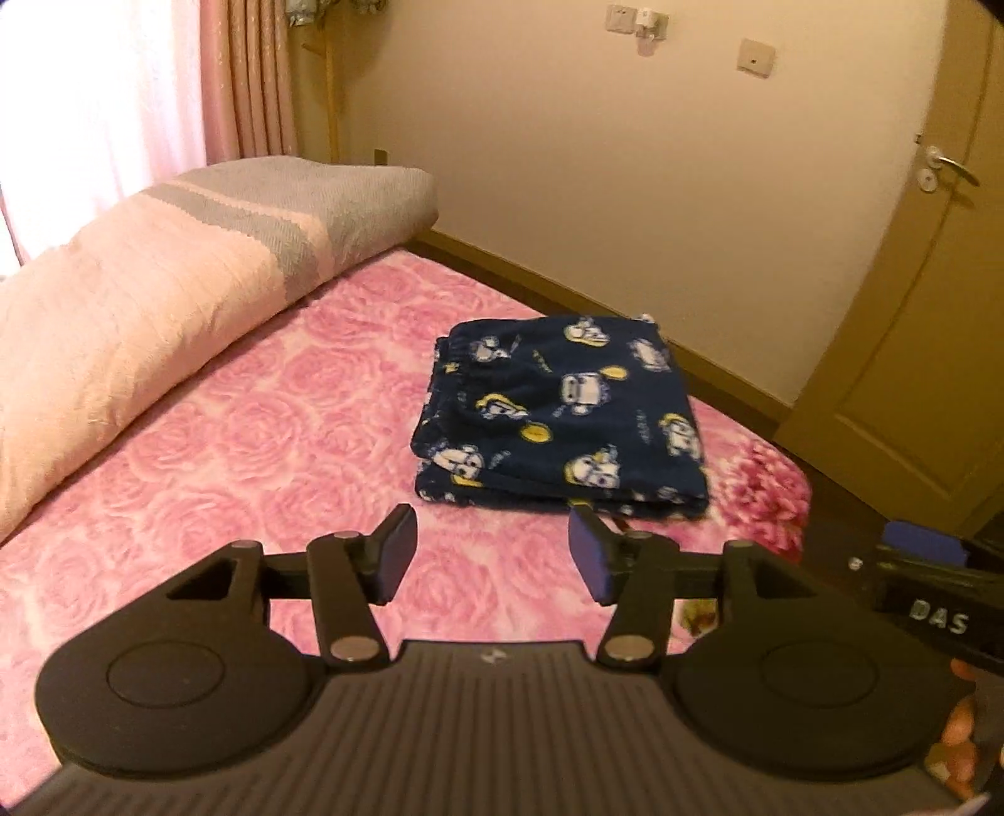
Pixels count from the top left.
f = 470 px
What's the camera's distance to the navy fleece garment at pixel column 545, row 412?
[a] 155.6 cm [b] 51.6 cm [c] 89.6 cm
b
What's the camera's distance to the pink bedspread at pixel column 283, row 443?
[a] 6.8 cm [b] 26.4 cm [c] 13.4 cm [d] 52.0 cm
d
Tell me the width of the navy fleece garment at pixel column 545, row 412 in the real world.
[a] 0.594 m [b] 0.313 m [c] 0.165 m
b
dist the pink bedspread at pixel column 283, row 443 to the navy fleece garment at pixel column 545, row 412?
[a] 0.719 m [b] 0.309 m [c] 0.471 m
b
